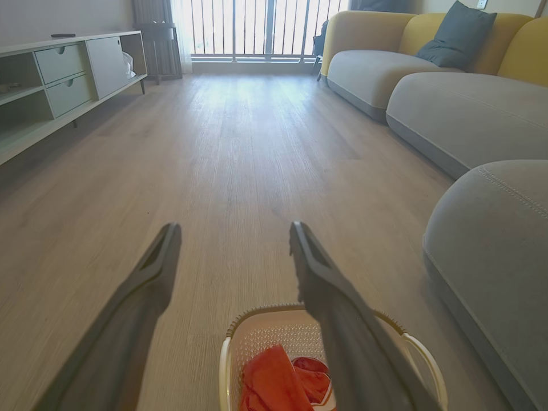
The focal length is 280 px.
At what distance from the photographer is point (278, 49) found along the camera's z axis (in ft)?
10.537

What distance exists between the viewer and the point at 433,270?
26.82 inches

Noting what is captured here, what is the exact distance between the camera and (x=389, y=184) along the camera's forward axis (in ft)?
3.944

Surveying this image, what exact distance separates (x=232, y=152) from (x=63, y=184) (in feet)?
2.439

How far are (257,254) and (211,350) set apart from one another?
0.296 m

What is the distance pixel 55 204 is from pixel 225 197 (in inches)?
24.58

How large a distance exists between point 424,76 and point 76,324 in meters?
1.691

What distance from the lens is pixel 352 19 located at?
2.335 m

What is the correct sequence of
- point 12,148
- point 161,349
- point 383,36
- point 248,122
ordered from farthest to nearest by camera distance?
point 383,36, point 248,122, point 12,148, point 161,349

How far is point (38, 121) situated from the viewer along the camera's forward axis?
1.099 meters

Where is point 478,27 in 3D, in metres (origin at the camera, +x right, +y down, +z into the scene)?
(1.087, -0.947, 1.516)

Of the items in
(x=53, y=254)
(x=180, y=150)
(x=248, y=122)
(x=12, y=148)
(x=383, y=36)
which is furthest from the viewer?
(x=383, y=36)

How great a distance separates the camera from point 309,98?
7.547 ft

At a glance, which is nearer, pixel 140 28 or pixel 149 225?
pixel 149 225

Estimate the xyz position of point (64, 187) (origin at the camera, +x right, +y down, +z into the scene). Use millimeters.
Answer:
(-833, -71, 1028)

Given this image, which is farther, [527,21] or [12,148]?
[527,21]

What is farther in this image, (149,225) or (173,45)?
(173,45)

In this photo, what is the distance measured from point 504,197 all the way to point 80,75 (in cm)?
172.5

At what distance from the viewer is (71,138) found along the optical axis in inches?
55.89

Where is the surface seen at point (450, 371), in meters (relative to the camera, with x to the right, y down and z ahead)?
(0.347, 0.328, 0.584)

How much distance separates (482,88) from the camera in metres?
1.155

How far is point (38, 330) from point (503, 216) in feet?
3.096

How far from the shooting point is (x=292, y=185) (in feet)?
3.751
